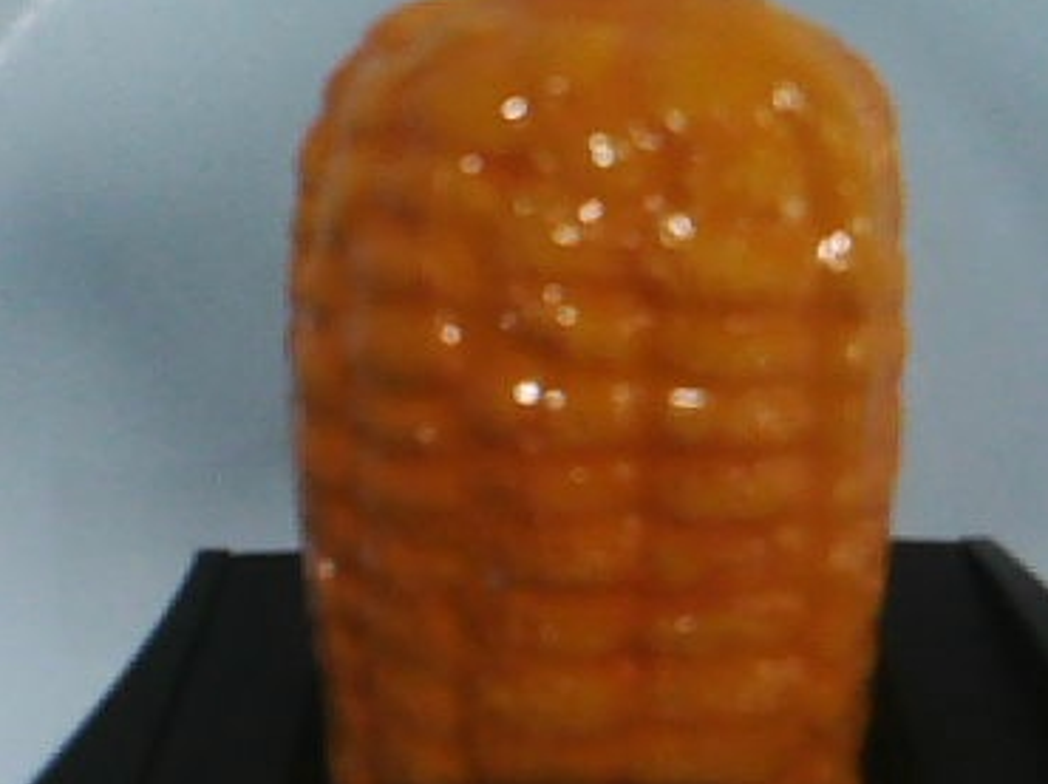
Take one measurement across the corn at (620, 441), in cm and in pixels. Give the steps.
Physical size ≈ 3.9 cm
Edge pixels: (298, 441), (896, 441)
Size in the image = 896 - 298 = 598 px
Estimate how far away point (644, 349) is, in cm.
8.0
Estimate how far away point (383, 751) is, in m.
0.087
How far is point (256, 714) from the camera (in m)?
0.090
